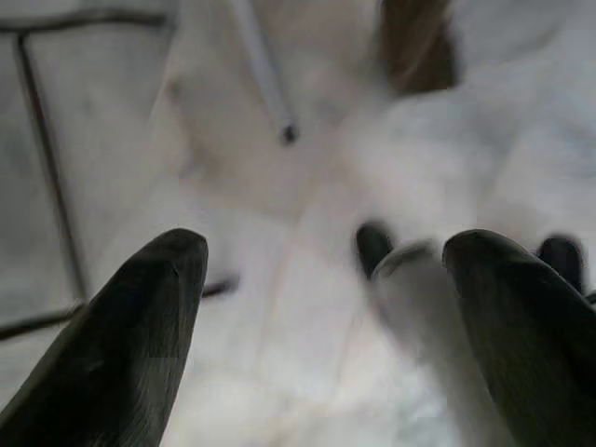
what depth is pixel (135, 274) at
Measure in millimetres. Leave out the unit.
72

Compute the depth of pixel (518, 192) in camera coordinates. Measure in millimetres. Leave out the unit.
602

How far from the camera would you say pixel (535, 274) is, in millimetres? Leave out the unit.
71

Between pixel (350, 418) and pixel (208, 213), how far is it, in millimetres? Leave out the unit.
445

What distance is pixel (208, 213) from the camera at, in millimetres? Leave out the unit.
662

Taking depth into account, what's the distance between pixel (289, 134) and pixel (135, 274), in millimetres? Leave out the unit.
562

